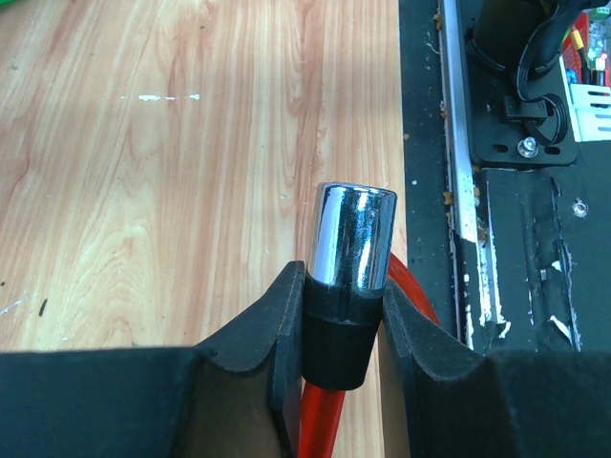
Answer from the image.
the depth at the cylinder seen at (354,210) in mm?
Answer:
About 114 mm.
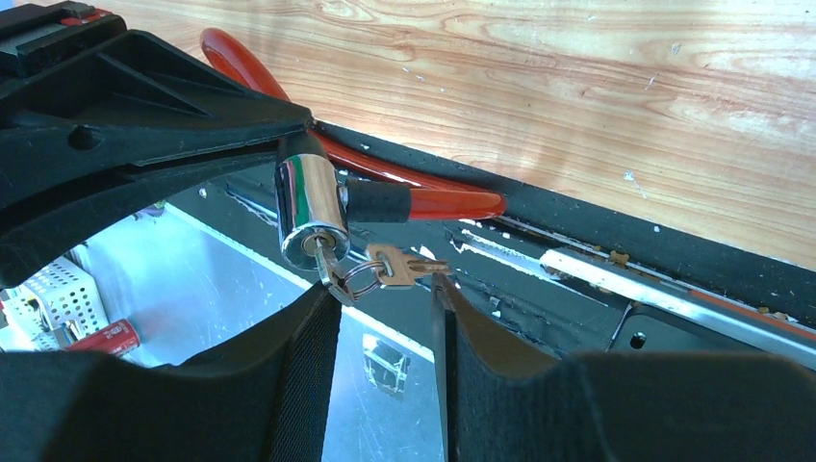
the depth at the cylinder seen at (310,207) in mm?
Answer:
About 143 mm.
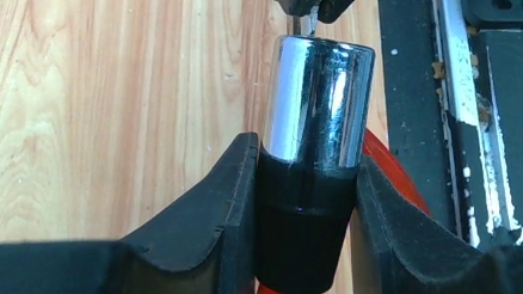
the depth at the cylinder in mm?
Answer:
About 114 mm.
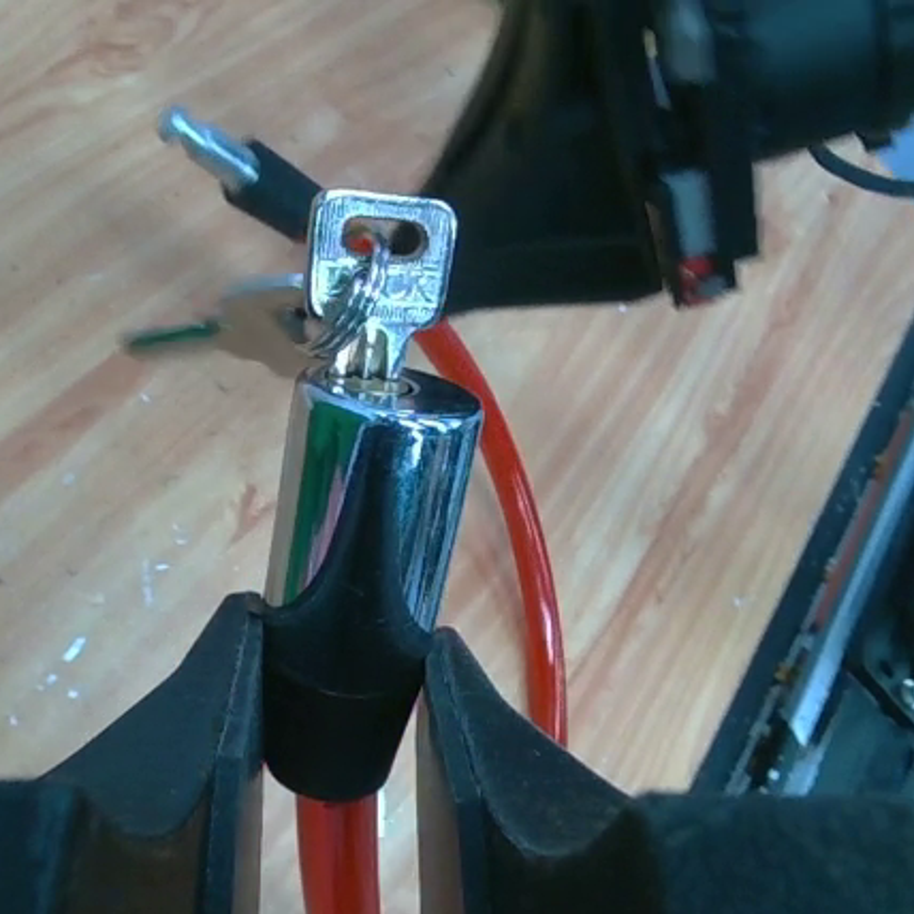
the depth at the key seen at (374,293) in mm?
Answer:
About 112 mm.
